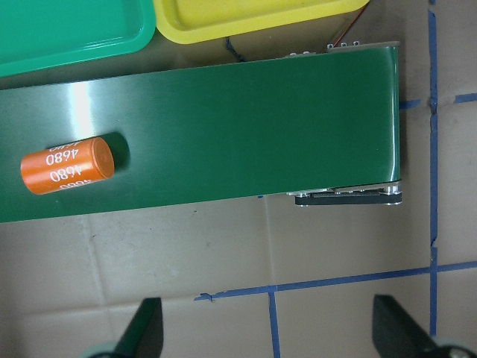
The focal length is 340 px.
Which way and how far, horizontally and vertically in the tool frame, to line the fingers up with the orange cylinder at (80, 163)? 17.8cm to the left; 5.6cm up
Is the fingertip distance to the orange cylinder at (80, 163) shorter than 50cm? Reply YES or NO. YES
